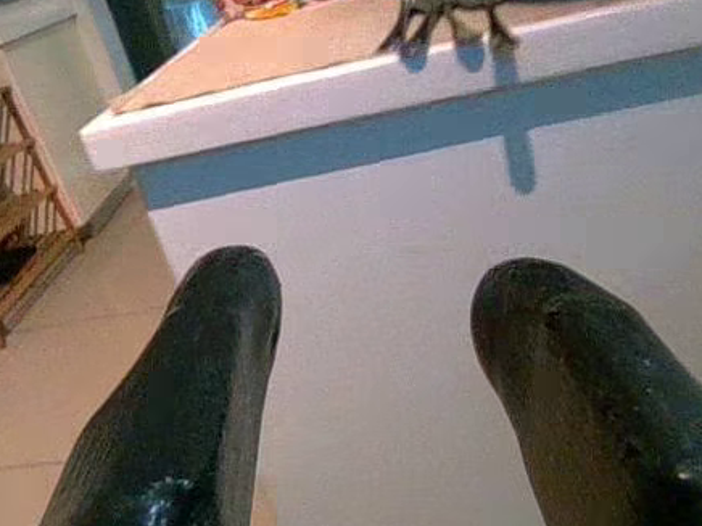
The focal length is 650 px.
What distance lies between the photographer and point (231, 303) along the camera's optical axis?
81 millimetres

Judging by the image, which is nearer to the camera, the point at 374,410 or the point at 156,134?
the point at 156,134

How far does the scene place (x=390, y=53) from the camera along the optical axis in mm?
432

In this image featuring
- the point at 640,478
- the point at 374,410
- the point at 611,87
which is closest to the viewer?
the point at 640,478

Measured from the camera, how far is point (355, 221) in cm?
50.2

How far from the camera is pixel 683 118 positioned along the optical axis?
449mm

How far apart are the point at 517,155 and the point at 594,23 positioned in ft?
0.33

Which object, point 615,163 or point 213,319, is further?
point 615,163

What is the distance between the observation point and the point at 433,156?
471mm

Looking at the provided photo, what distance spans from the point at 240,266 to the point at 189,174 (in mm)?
415

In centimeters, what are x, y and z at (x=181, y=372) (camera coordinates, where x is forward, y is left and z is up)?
(6.7, 1.8, -1.1)

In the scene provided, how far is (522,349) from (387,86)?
1.209 ft

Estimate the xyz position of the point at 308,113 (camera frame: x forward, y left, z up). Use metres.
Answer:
(0.444, 0.030, 0.104)

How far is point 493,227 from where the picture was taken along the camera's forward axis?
50.0cm

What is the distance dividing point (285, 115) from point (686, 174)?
29.0 centimetres

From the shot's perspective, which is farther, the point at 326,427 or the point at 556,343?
the point at 326,427

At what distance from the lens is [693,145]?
459 mm

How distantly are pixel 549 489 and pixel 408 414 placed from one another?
53.4 cm

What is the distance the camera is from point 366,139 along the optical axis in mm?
465

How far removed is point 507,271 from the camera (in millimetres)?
98

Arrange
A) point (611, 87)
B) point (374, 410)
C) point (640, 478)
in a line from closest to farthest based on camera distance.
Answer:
point (640, 478)
point (611, 87)
point (374, 410)

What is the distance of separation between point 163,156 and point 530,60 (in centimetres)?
26.3

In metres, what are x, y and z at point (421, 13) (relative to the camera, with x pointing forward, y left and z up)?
(0.527, -0.057, 0.205)
